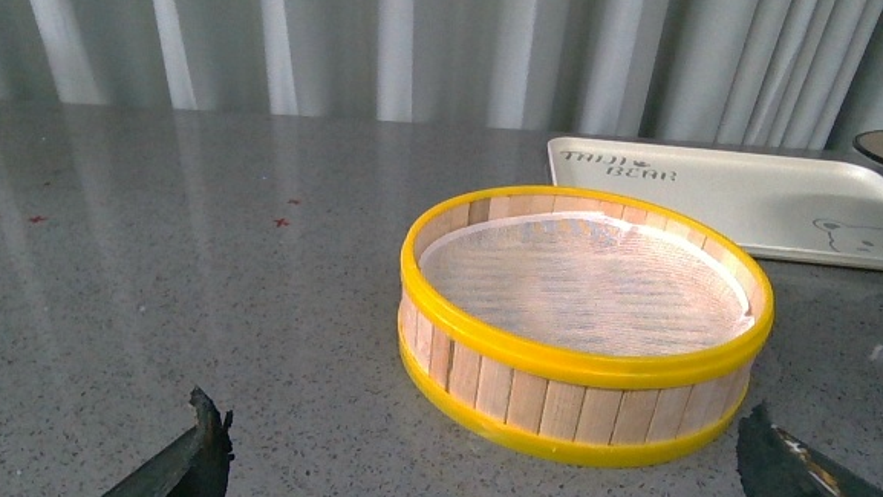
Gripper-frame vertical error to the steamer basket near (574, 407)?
0.117 m down

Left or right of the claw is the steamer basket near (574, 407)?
right

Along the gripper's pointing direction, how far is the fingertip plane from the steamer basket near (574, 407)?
about 0.153 m

